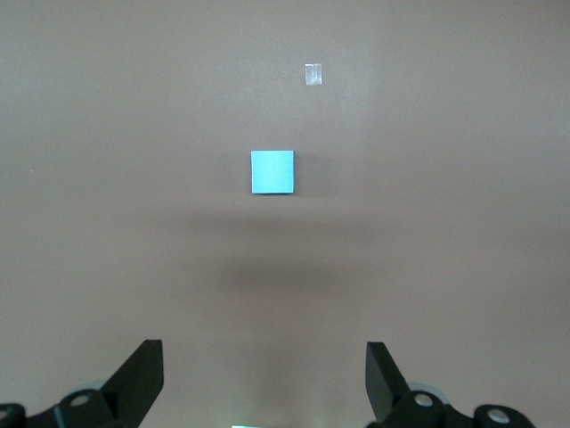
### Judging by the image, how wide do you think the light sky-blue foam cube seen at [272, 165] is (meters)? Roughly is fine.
0.06 meters.

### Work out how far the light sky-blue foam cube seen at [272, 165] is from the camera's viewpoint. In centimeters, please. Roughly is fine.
50 centimeters.

